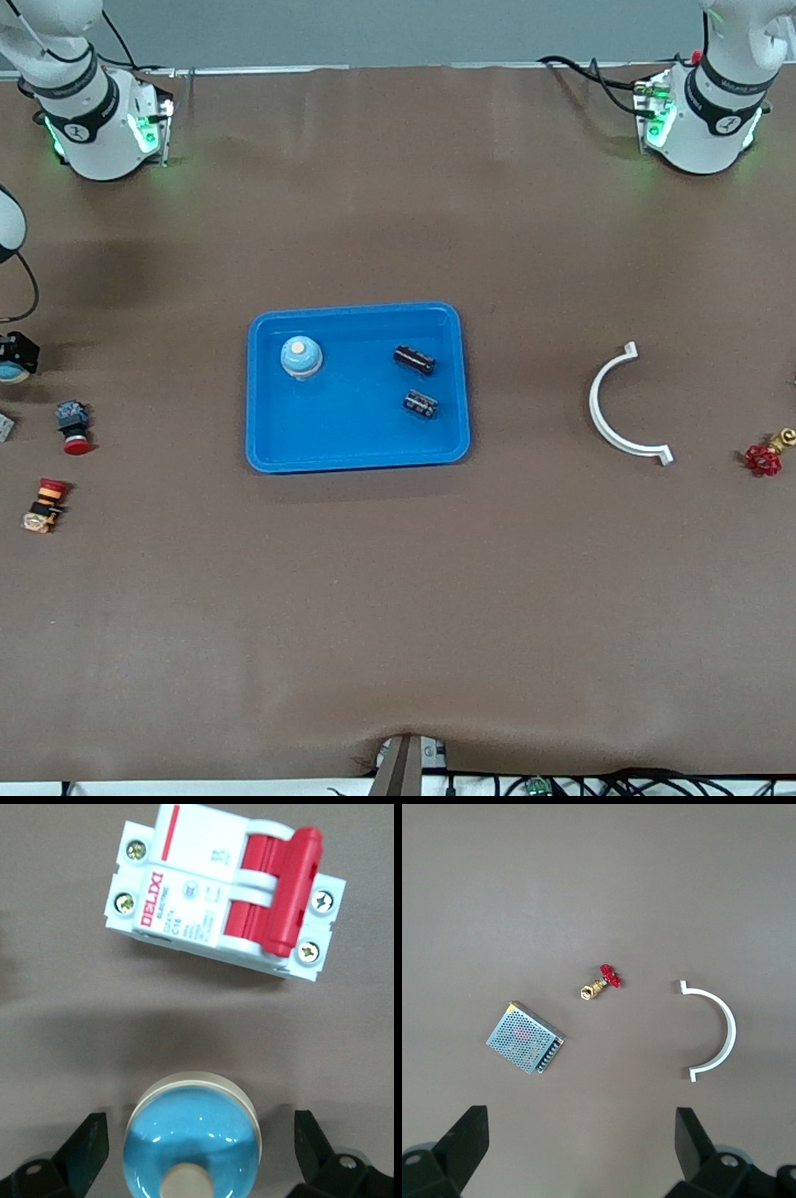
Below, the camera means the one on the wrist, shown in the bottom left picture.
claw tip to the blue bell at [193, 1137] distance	4.1 cm
